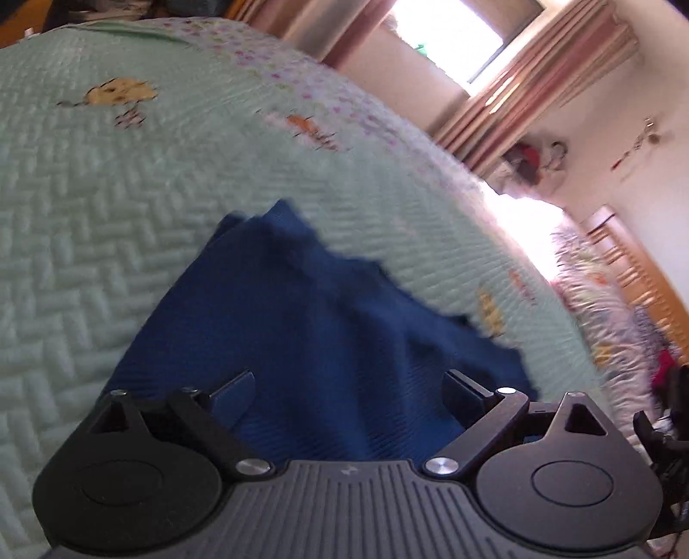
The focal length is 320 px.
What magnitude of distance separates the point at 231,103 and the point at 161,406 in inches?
18.51

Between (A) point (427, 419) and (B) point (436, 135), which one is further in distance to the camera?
(B) point (436, 135)

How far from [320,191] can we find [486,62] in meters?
2.831

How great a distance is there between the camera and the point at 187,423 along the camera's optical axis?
0.075 metres

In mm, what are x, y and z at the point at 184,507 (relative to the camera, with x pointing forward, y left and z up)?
(45, 31, -40)

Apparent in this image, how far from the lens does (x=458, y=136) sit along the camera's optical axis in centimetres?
205.1

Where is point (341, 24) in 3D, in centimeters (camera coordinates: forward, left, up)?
(147.0, 4.6, 170.3)

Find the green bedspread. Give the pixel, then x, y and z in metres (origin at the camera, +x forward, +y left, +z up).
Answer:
(130, 206), at (0.186, 0.157, 0.065)

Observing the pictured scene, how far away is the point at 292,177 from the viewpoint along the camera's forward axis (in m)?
0.356

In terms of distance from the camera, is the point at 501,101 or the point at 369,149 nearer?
the point at 369,149

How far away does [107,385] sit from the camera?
0.370 ft

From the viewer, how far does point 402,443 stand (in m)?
0.178

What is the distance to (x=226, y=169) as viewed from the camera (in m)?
0.286

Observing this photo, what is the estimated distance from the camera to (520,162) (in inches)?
78.08

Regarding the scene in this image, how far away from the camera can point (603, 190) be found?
1.618 meters

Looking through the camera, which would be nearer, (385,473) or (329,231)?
(385,473)

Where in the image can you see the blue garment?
[302,317]

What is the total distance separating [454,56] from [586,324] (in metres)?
2.391

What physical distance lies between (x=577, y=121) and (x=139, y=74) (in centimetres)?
294.1
